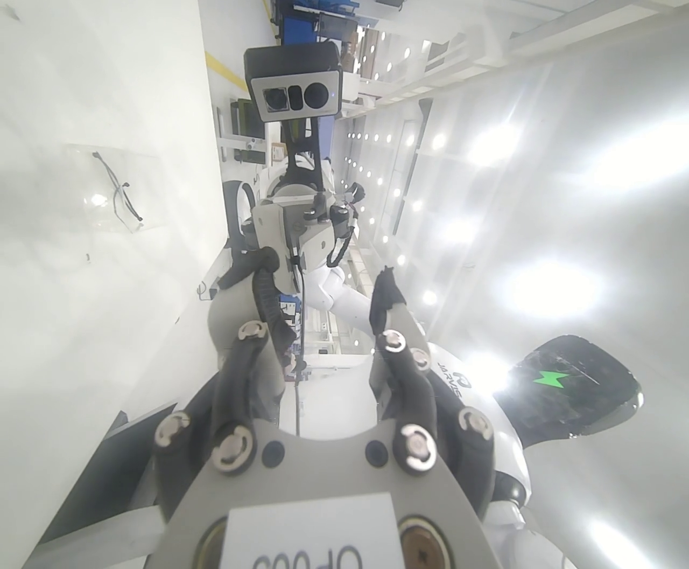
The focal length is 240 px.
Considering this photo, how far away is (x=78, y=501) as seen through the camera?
0.449 meters

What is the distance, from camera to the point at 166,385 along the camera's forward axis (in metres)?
1.880

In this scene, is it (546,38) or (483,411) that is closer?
(483,411)

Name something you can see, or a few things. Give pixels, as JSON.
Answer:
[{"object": "thin black zip tie", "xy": [115, 182]}]

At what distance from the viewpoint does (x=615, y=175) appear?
3.417 m

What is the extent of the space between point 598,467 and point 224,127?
6.381 meters

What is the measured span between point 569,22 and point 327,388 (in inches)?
263.83

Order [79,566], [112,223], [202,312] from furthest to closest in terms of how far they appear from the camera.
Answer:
[202,312]
[79,566]
[112,223]

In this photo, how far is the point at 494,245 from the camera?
4615 millimetres

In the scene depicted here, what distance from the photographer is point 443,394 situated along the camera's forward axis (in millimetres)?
79

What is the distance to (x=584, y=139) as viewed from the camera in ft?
12.192

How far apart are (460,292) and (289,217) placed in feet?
18.719

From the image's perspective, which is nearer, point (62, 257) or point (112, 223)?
point (62, 257)

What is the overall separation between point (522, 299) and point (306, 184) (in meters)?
5.220

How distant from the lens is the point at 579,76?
12.540 ft

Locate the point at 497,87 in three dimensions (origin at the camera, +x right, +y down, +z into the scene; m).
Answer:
(3.185, -3.749, 4.602)

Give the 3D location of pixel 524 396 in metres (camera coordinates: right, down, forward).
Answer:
(0.396, 0.234, 0.494)

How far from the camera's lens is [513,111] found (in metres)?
4.435
